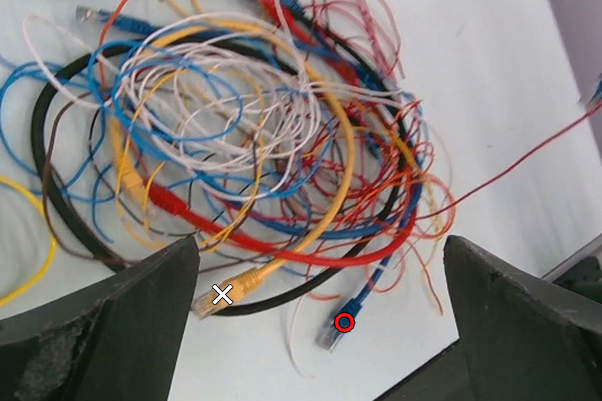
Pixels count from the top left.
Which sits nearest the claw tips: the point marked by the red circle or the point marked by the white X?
the point marked by the white X
